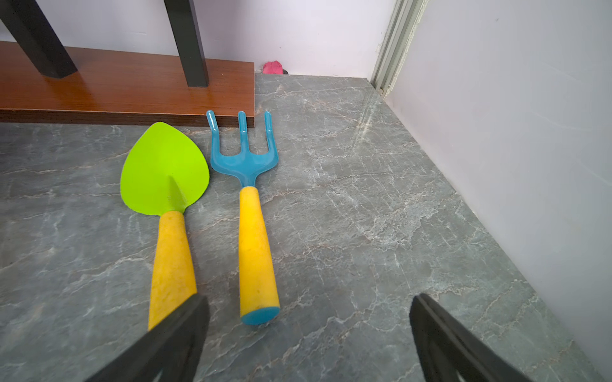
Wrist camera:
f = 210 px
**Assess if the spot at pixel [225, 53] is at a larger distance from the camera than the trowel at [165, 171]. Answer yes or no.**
Yes.

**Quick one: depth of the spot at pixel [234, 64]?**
35.2 centimetres.

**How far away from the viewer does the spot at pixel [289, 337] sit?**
14.8 centimetres.

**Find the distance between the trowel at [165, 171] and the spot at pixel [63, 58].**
20.8 centimetres.

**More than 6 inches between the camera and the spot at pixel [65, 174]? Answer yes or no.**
Yes.

